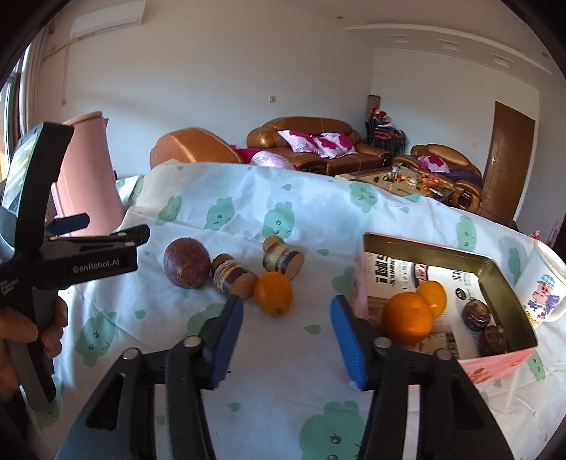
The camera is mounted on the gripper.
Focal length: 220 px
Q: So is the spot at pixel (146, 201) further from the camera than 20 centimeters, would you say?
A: yes
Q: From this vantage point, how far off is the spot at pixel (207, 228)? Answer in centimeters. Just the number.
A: 30.0
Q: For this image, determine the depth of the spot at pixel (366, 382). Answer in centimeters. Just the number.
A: 6.1
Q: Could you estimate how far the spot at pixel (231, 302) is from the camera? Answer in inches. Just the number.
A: 4.2
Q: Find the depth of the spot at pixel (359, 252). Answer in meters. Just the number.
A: 0.203
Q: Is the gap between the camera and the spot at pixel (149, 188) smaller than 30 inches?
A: yes
